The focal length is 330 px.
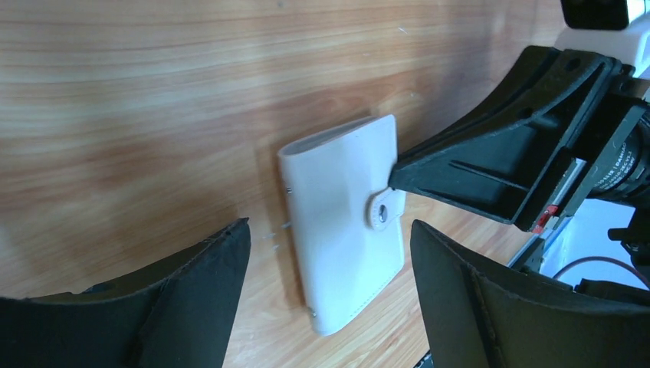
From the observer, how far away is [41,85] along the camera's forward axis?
0.10 metres

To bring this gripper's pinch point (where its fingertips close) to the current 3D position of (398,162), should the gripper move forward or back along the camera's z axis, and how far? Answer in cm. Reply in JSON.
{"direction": "forward", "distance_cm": 4.3}

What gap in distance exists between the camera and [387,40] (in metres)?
0.19

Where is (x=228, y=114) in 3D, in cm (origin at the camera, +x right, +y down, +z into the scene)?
(-4.2, -3.0, 13.5)

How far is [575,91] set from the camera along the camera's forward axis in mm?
172

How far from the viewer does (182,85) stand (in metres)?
0.12

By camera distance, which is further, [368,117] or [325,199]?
[368,117]

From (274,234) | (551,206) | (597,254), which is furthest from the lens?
(597,254)

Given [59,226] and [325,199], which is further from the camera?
[325,199]

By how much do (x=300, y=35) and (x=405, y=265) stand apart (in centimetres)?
18.6

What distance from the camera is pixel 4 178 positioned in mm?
95

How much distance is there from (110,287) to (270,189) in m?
0.09

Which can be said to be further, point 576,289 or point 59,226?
point 576,289

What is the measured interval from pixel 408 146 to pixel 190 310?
0.577ft

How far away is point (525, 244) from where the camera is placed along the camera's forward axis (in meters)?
0.48

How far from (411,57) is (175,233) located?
0.547 feet

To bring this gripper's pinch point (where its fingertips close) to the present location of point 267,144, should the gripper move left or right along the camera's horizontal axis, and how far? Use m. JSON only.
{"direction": "left", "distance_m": 0.028}

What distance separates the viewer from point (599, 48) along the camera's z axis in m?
0.19

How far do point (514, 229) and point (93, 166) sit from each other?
0.45 m

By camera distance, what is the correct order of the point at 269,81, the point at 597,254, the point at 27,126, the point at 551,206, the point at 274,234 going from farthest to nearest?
the point at 597,254
the point at 551,206
the point at 274,234
the point at 269,81
the point at 27,126

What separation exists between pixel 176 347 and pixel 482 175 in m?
0.18

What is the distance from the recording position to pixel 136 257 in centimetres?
12.4

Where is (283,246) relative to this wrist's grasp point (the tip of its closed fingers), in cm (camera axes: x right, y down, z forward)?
(-2.3, 1.3, 2.2)

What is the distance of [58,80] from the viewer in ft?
0.32

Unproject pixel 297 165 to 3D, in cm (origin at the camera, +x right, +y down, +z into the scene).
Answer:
(-1.4, -1.0, 14.4)

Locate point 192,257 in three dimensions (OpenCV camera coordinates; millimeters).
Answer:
(-40, 21, 96)

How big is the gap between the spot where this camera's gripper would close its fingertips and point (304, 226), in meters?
0.01
